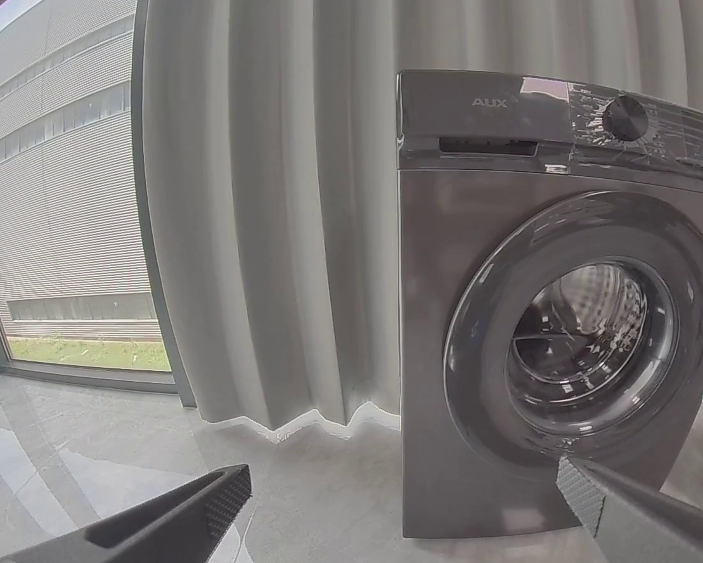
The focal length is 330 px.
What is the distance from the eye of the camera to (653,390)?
400 mm

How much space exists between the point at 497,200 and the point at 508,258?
7.5 centimetres

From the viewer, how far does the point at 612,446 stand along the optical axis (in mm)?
435

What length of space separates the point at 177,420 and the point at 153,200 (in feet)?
2.423

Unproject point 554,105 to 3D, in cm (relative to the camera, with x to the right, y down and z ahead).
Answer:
(23.9, -21.9, 32.5)

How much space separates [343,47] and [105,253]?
44.62 inches

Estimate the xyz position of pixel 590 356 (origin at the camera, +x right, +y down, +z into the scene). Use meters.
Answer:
(0.434, 0.135, 0.496)

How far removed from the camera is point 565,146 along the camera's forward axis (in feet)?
1.090

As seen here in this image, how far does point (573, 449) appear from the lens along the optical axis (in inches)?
17.67

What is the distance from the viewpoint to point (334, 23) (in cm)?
66.8

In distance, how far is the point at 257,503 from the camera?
70.8 cm

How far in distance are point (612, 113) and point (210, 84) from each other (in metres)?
0.841

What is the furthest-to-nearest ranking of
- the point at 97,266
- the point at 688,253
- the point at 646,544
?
the point at 97,266
the point at 688,253
the point at 646,544

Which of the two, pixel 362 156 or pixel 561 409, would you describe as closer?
pixel 561 409

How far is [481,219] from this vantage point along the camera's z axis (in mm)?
382

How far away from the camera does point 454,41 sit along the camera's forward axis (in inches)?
26.89

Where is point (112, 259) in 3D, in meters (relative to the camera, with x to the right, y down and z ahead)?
(-0.941, -0.095, 1.159)

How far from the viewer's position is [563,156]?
1.107 ft

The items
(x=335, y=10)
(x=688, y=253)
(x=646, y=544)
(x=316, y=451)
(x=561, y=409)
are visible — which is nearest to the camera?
(x=646, y=544)

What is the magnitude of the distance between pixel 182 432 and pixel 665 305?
1303mm

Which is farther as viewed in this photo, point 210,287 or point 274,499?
point 210,287

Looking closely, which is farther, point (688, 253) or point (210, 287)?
point (210, 287)

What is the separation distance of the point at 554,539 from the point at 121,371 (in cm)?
168.1
